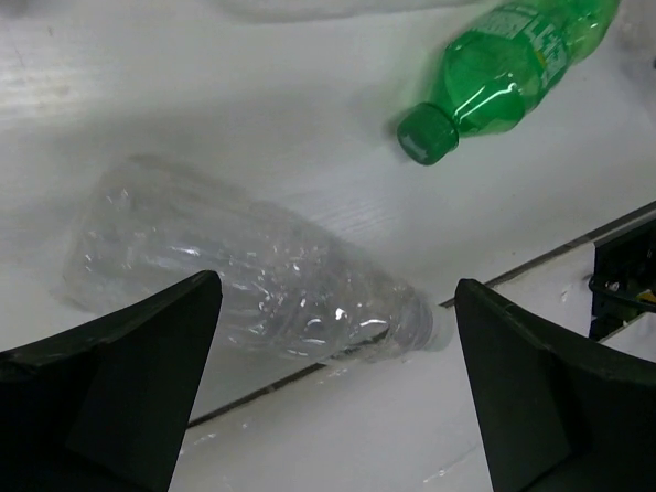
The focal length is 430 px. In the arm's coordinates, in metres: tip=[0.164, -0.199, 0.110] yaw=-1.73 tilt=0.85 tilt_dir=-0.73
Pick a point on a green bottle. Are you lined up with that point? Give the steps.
Green bottle: at (518, 50)
Going straight down, the gripper lands at: (246, 235)
Offset right in the image ~ 0.133 m
Offset up in the image ~ 0.098 m
Image right, in the arm's axes = (cos(yaw), sin(yaw)) = (cos(-1.73), sin(-1.73)) = (-0.159, -0.987)
Image up, in the arm's axes = (-sin(yaw), cos(yaw)) = (0.987, -0.159)
Move = offset right * image right + offset up * image up = 0.133 * (-0.159, -0.987) + 0.098 * (0.987, -0.159) = (0.076, -0.147) m
New position = tip + move = (0.164, -0.199) + (0.076, -0.147) = (0.240, -0.346) m
Length of the move = sqrt(0.076**2 + (-0.147)**2) = 0.165 m
Lined up (within 0.02 m)? 0.165 >= 0.02, so no
